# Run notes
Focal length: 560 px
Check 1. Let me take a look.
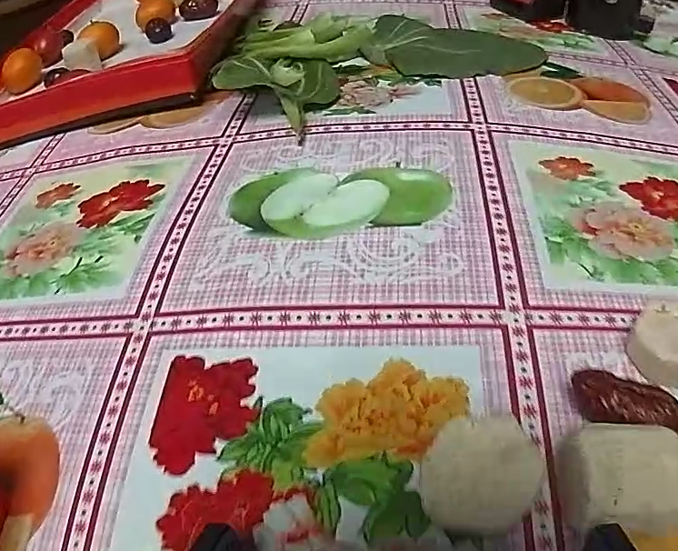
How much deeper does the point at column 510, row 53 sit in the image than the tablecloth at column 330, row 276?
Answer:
It's 13.3 cm deeper.
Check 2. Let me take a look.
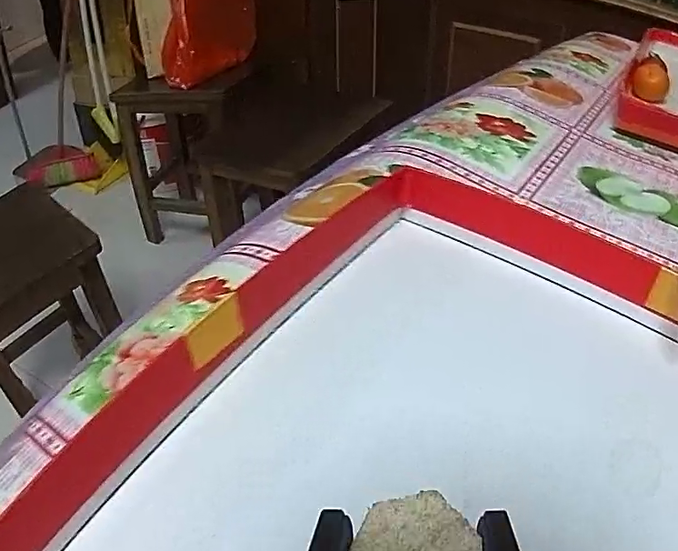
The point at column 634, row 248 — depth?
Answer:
About 25.4 cm from the camera.
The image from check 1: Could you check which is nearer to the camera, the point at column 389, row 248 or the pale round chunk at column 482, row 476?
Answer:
The closer one is the pale round chunk at column 482, row 476.
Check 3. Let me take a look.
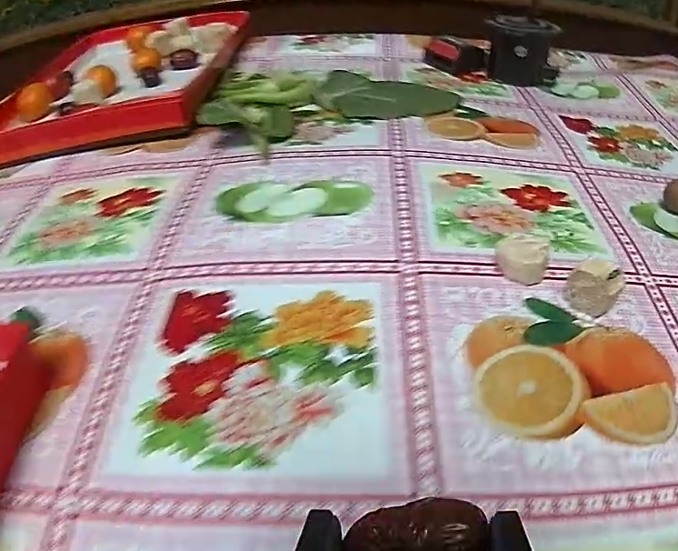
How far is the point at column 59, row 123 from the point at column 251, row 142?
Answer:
Close to 14.3 cm.
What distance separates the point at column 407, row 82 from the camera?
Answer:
Approximately 45.8 cm.
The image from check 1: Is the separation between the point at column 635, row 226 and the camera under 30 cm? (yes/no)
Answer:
yes
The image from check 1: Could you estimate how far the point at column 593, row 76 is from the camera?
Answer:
About 29.0 cm from the camera.
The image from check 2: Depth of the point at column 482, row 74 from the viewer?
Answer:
I'd say 124.3 cm.
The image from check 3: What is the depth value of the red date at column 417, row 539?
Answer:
Around 9.9 cm.
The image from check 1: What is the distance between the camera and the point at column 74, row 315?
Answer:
About 17.7 cm from the camera.
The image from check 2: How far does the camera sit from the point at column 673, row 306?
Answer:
Roughly 18.8 cm from the viewpoint.
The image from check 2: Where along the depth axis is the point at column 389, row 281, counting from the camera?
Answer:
22.3 cm, roughly.
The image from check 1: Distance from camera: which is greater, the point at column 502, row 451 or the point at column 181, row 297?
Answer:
My answer is the point at column 181, row 297.
